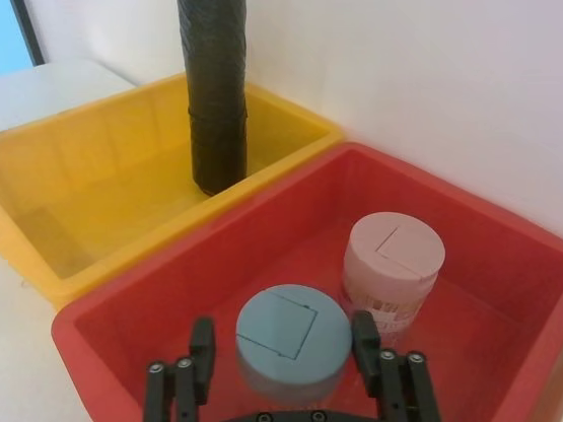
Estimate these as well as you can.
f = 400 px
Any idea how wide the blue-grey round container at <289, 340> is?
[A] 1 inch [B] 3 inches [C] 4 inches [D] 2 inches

[D] 2 inches

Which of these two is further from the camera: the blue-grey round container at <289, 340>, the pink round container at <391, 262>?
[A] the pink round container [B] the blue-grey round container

[A] the pink round container

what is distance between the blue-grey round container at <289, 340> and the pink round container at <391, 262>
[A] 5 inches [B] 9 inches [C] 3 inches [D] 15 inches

[C] 3 inches

